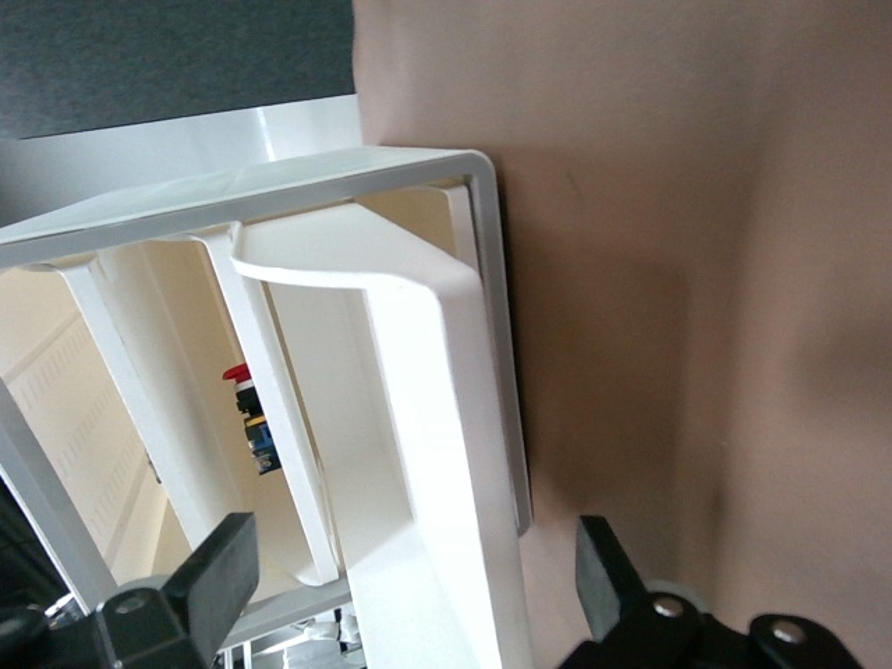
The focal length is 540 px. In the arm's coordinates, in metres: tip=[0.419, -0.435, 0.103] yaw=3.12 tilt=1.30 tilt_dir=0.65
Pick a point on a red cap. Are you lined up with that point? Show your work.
Red cap: pixel (251, 418)
Spot straight below the gripper: (484, 520)
Offset right in the picture ≈ -0.186 m
Offset up in the picture ≈ -0.121 m (as if seen from straight overhead; perspective puts the point's pixel above the landing spot)
Picture right, in the arm's axes = (cos(yaw), sin(yaw)) = (cos(3.12), sin(3.12)) = (-1.000, 0.022)
Picture up, in the arm's axes = (-sin(yaw), cos(yaw)) = (-0.022, -1.000)
Move = offset right * picture right + offset up * picture up = -0.186 * (-1.000, 0.022) + (-0.121) * (-0.022, -1.000) = (0.189, 0.117) m
Goal = tip + move = (0.419, -0.435) + (0.189, 0.117) = (0.608, -0.318) m
Length of the move = sqrt(0.189^2 + 0.117^2) = 0.222 m
Lined up (within 0.02 m)? 0.222 >= 0.02, so no
